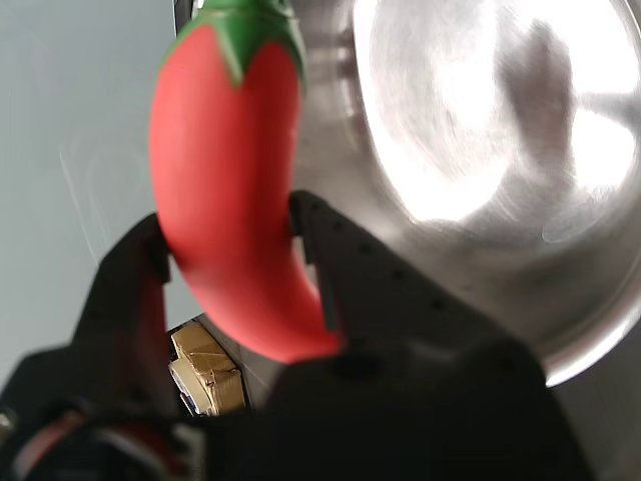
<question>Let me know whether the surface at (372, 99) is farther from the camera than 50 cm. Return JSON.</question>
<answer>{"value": false}</answer>
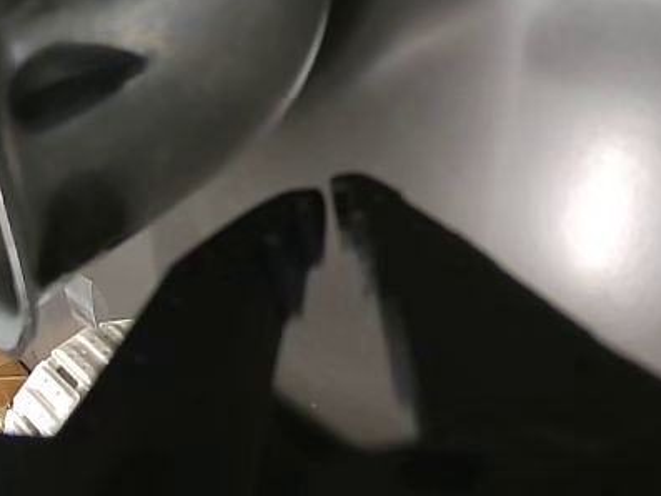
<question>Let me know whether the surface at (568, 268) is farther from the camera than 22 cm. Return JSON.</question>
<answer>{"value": false}</answer>
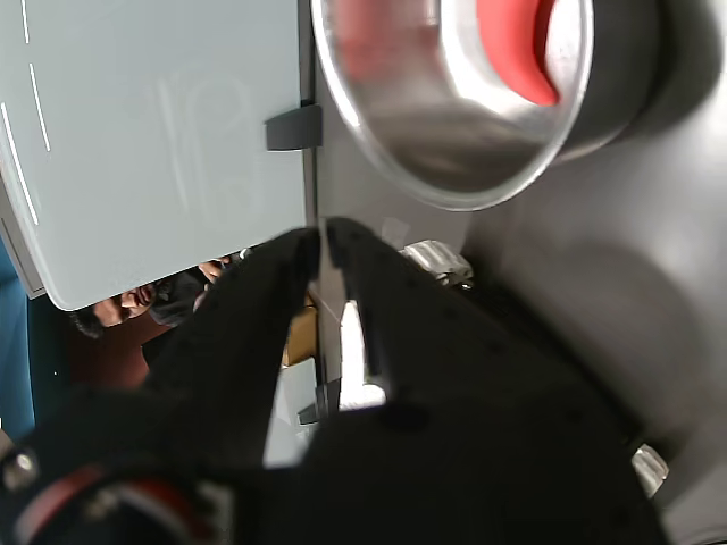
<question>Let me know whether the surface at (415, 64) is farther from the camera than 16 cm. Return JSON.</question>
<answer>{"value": true}</answer>
